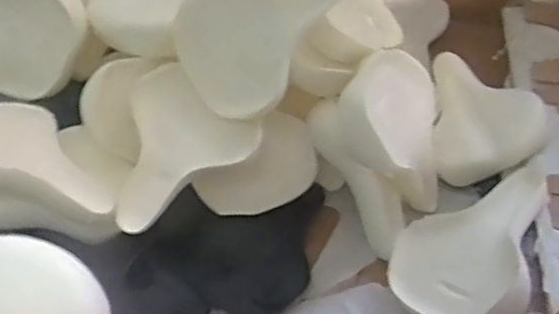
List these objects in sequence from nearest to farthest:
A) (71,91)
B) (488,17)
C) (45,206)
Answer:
1. (45,206)
2. (71,91)
3. (488,17)

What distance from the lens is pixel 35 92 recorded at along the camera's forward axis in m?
1.029

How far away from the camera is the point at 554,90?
1044 millimetres

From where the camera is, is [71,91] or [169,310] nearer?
[169,310]

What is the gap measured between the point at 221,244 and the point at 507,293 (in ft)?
1.300

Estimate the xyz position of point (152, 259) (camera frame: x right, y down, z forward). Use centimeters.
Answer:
(-17.4, 14.0, 89.9)

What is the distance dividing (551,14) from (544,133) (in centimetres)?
31.8

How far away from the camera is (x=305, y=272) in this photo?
0.936 meters

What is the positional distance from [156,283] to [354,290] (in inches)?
10.66

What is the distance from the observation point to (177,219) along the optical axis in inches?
36.70

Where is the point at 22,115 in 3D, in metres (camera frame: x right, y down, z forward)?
(-0.355, -0.057, 0.909)

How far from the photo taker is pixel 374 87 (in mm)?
917

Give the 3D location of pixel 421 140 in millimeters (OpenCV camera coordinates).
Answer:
(208, -24, 960)

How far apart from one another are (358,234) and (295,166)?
0.137 meters

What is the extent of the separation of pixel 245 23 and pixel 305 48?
0.292 feet

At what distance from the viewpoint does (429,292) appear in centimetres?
84.6

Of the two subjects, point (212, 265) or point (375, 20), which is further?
point (375, 20)

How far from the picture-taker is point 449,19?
1.280 metres

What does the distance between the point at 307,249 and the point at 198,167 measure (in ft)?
0.650

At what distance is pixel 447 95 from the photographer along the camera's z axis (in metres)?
1.034

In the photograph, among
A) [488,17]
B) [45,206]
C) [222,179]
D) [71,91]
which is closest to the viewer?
[45,206]

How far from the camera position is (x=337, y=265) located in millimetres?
945

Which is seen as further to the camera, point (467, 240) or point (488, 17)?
point (488, 17)
